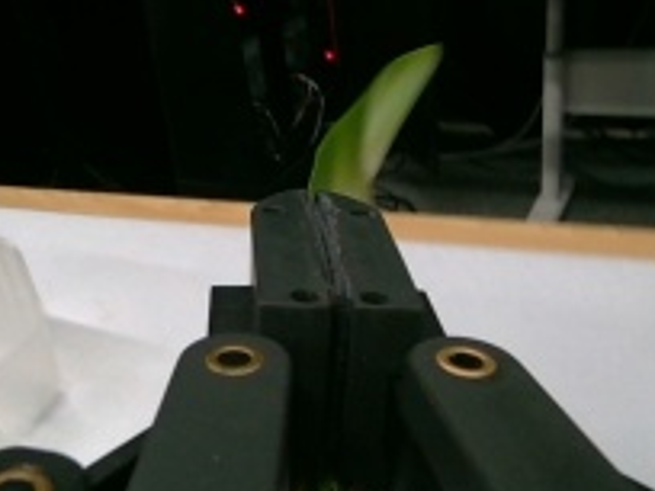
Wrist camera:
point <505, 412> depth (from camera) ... 6.8 cm.
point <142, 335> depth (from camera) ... 42.7 cm.
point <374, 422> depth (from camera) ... 8.3 cm.
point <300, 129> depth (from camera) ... 203.5 cm.
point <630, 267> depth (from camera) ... 42.2 cm.
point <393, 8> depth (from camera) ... 174.7 cm.
